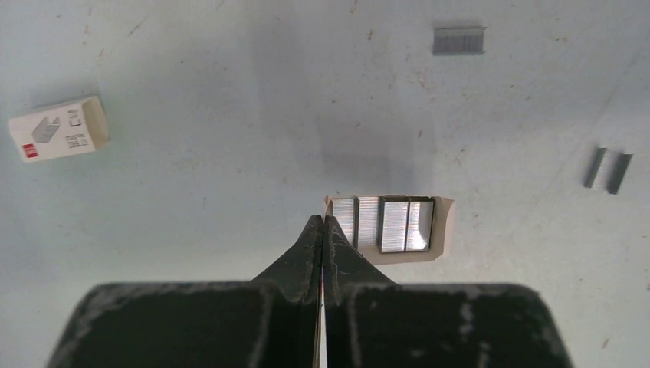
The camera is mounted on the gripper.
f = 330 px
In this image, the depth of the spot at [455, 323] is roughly 3 cm.
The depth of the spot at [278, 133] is 20 cm.
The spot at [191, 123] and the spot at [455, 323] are 21 cm apart.
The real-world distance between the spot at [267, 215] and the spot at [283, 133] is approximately 5 cm.
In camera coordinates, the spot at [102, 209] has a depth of 23 cm.
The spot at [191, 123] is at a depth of 21 cm.
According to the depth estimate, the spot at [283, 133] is 20 cm from the camera.
